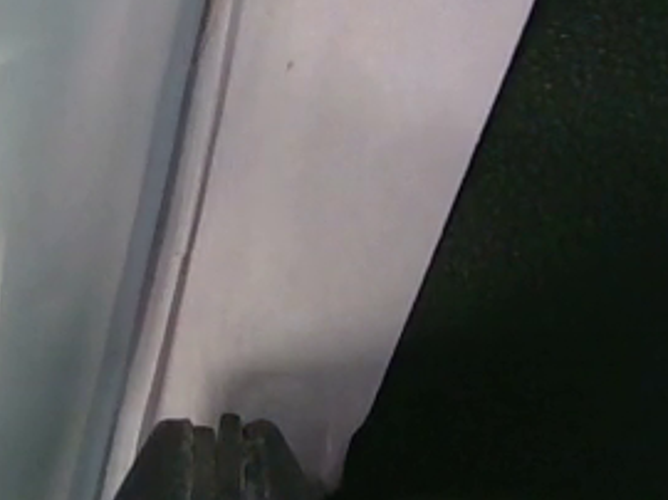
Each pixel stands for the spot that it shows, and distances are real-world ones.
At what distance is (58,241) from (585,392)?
0.161ft

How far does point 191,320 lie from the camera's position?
0.098m

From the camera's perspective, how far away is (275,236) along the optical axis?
0.095 meters

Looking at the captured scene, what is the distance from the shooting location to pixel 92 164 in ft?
0.290

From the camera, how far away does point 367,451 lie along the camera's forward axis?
0.095 metres

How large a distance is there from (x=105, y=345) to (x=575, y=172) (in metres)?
0.047

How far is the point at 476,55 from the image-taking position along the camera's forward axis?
8.8cm

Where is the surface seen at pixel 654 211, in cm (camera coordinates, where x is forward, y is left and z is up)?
(8.7, -2.7, 0.4)

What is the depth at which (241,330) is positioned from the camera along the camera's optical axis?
0.097 metres

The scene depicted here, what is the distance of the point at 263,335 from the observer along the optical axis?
96 mm

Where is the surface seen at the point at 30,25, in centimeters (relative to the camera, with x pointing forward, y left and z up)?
(8.4, 2.8, 2.0)

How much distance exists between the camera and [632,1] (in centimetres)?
8.5

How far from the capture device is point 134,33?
88mm

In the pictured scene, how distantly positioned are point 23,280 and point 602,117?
5.4 cm

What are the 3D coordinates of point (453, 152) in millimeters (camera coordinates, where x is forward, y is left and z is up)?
(89, -11, 9)

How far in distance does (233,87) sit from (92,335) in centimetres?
2.8

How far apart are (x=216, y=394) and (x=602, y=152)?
0.142ft

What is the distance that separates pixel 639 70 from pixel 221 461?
0.050 metres
